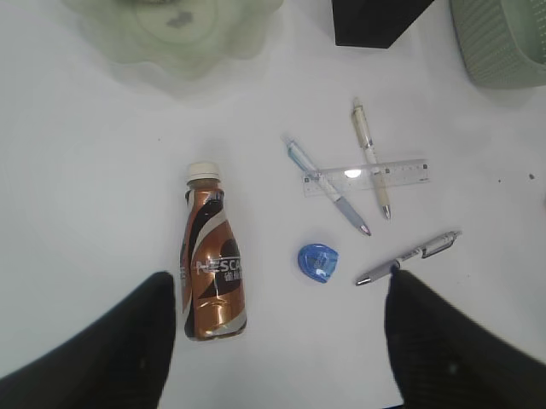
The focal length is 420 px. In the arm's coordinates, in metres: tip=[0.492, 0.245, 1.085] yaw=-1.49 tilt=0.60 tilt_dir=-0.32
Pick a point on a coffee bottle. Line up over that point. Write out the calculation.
Coffee bottle: pixel (211, 256)
Where the gripper would land: (201, 278)
Error right in the picture ≈ 0.008 m
Error up in the picture ≈ 0.018 m
Picture right, in the arm's axes = (cos(yaw), sin(yaw)) = (cos(-1.49), sin(-1.49)) = (0.081, -0.997)
Picture up, in the arm's axes = (-sin(yaw), cos(yaw)) = (0.997, 0.081)
Move = error right * picture right + error up * picture up = 0.008 * (0.081, -0.997) + 0.018 * (0.997, 0.081) = (0.019, -0.007) m
Target = tip + move = (0.492, 0.245) + (0.019, -0.007) = (0.511, 0.238) m
Length of the move = sqrt(0.019^2 + (-0.007)^2) = 0.02025 m
Already lined up (within 0.02 m)? 0.02025 >= 0.02, so no
